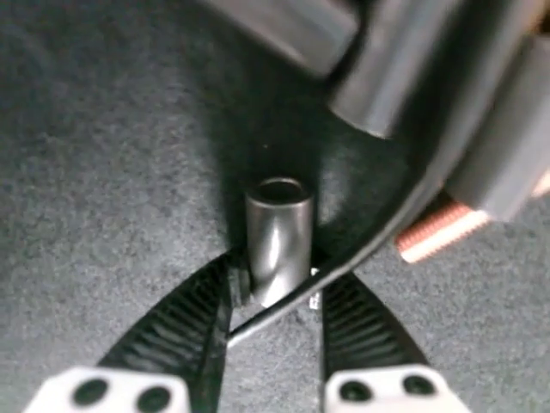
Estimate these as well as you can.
Find the depth of the point at (x=24, y=372).

approximately 7.4 inches

What depth would a depth sensor at the camera report for the point at (x=420, y=239)?

approximately 4.7 inches

does the point at (x=206, y=333) sit further than 7 inches away from the lens

no

Camera-to-point at (x=408, y=137) range?

approximately 4.5 inches

